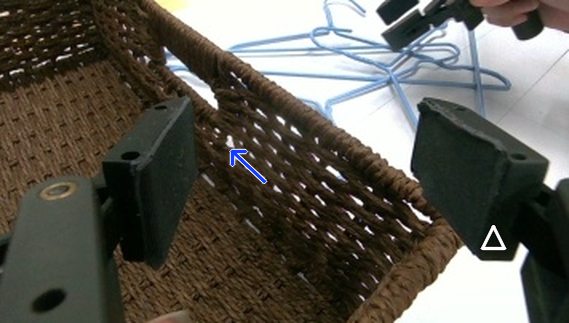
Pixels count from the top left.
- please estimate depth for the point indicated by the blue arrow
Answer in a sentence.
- The point indicated by the blue arrow sits about 8.8 inches away.
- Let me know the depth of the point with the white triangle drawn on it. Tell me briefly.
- Maybe 3.1 inches.
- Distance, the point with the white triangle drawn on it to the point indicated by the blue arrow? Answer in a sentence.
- They're about 6.6 inches apart.
